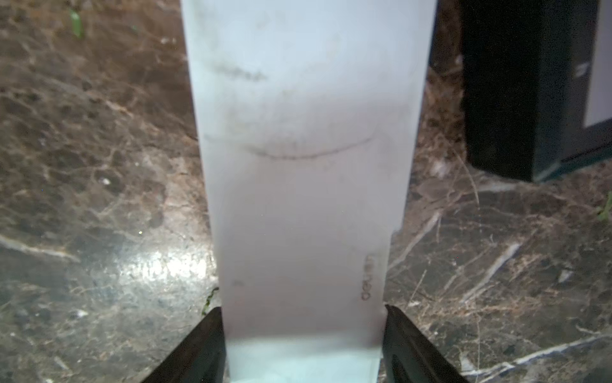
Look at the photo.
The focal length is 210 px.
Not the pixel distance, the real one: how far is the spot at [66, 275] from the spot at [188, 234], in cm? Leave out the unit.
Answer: 5.4
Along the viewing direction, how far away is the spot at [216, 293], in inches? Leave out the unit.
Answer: 4.0
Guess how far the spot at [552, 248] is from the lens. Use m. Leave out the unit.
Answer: 0.122
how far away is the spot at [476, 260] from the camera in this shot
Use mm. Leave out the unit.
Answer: 117
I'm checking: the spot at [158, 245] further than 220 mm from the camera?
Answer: nope
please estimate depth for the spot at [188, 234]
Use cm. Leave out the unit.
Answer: 9.2
